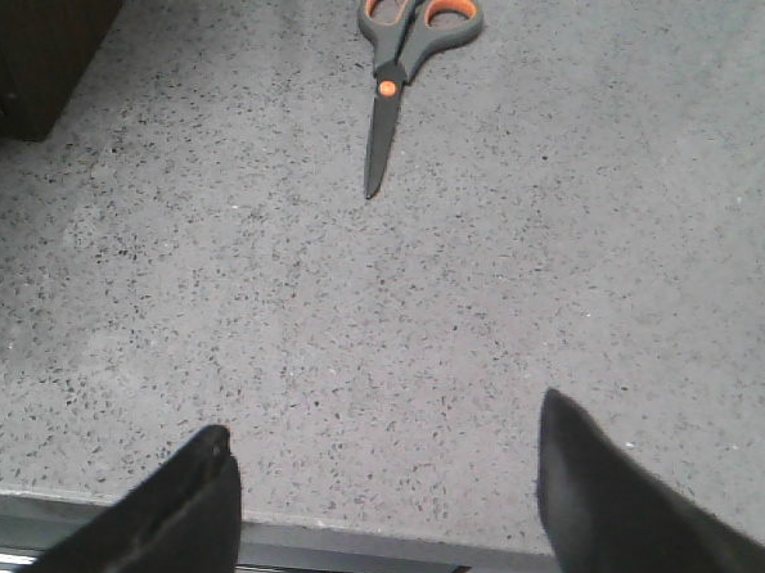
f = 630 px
gripper-frame in-plane gripper move to the scissors at pixel (405, 41) - 1.0 cm right / 7.9 cm up
gripper advance to level with the scissors at pixel (405, 41) - 32.8 cm
